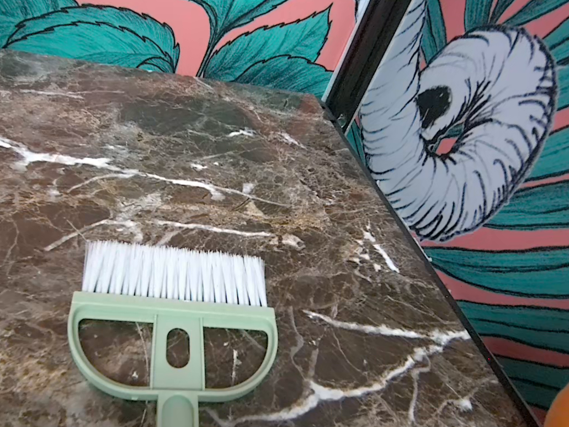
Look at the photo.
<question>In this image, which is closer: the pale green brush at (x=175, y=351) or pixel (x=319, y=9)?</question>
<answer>The nearer one is the pale green brush at (x=175, y=351).</answer>
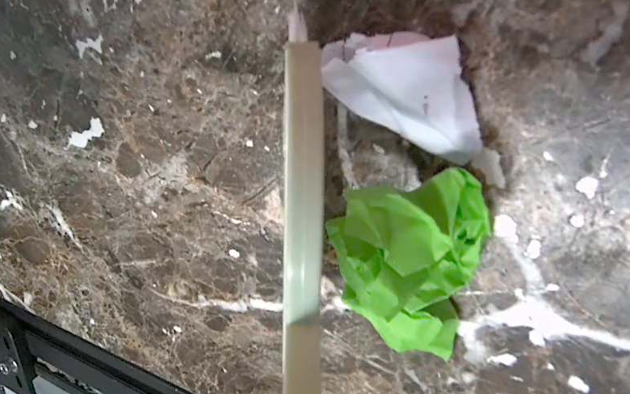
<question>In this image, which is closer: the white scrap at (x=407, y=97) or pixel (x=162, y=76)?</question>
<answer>The nearer one is the white scrap at (x=407, y=97).</answer>
